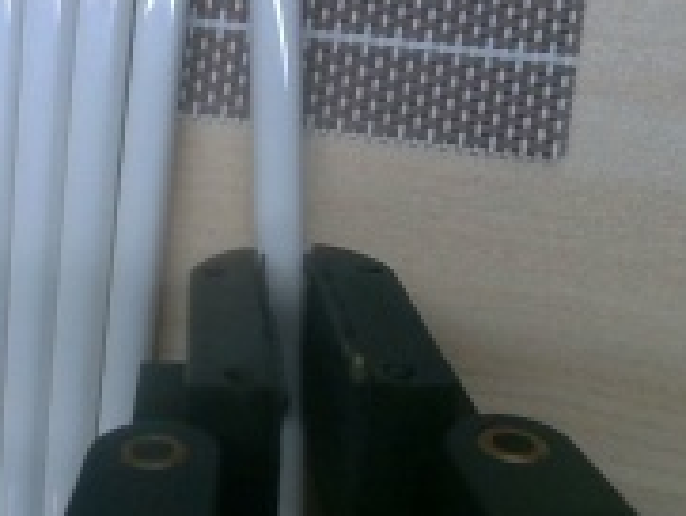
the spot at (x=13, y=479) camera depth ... 11.1 cm
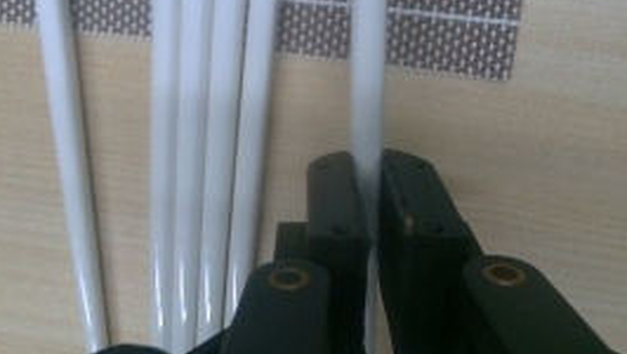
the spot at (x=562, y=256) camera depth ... 12.4 cm
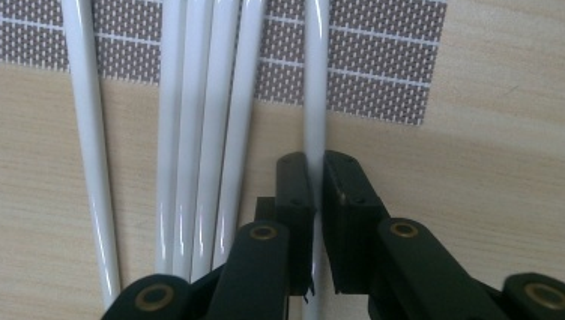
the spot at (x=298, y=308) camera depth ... 12.2 cm
